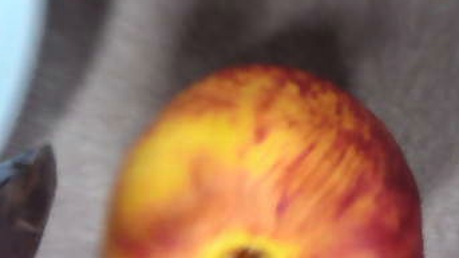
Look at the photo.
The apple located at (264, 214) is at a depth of 109 mm.
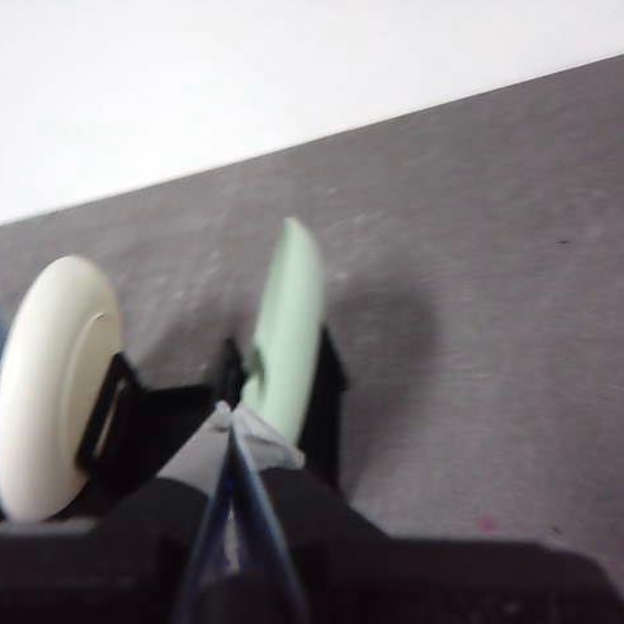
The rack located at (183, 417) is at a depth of 510 mm.
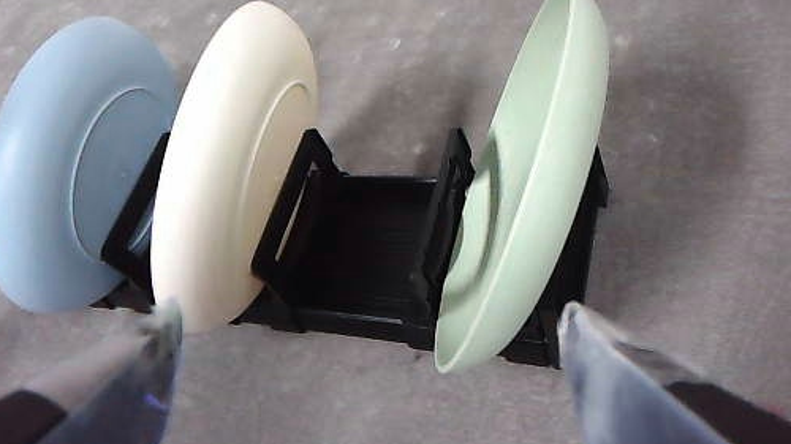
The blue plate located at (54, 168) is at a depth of 418 mm.
